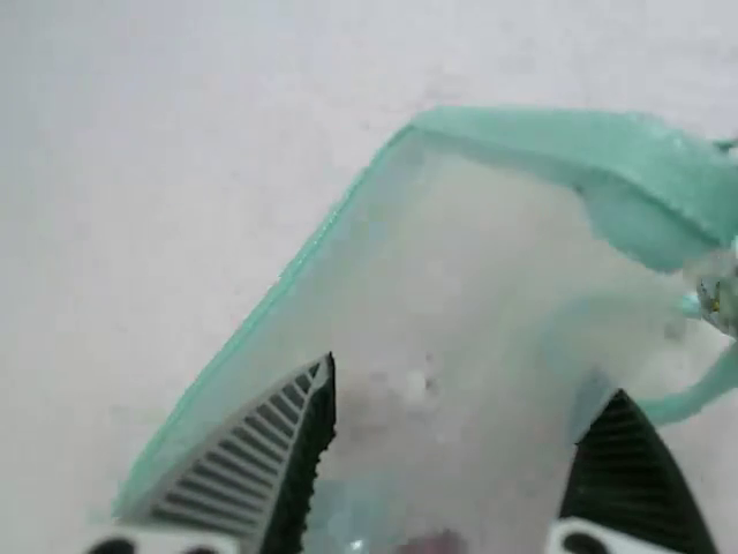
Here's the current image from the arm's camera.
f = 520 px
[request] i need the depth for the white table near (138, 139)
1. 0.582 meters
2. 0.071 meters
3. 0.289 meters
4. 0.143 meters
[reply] 3
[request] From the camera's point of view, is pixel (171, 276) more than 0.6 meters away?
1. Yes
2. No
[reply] 2
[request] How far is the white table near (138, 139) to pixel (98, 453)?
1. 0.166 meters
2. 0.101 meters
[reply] 1
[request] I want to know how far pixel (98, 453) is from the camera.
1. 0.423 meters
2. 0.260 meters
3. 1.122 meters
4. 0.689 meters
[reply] 2
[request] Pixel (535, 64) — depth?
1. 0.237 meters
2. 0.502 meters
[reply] 1
